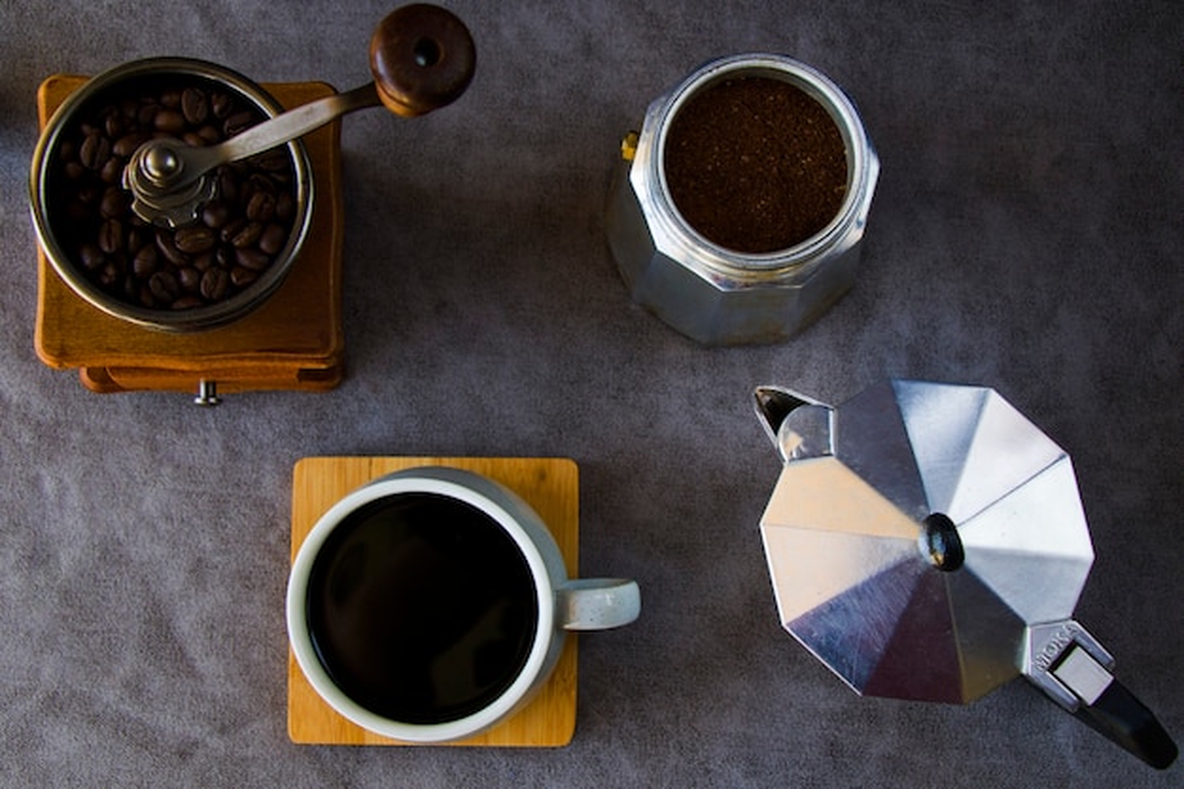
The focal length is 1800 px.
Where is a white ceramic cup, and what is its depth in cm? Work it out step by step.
Pixel: (545, 578)
Endpoints: (288, 612), (636, 589)
Size in the image = sqrt((636 - 288)^2 + (612 - 589)^2) = 349 px
Actual size ≈ 11.4 cm
Depth = focal length * actual size / size in the image = 1800 * 11.4 / 349 = 58.8 cm
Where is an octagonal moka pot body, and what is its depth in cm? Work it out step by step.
Pixel: (939, 551)
Endpoints: (757, 392), (1173, 759)
Size in the image = sqrt((1173 - 757)^2 + (759 - 392)^2) = 555 px
Actual size ≈ 18.1 cm
Depth = focal length * actual size / size in the image = 1800 * 18.1 / 555 = 58.7 cm
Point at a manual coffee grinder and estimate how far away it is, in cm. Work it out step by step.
Pixel: (178, 197)
Endpoints: (38, 352), (458, 19)
Size in the image = sqrt((458 - 38)^2 + (352 - 19)^2) = 536 px
Actual size ≈ 17.1 cm
Depth = focal length * actual size / size in the image = 1800 * 17.1 / 536 = 57.4 cm
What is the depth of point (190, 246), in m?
0.570
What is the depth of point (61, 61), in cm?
67.6
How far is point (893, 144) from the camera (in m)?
0.689
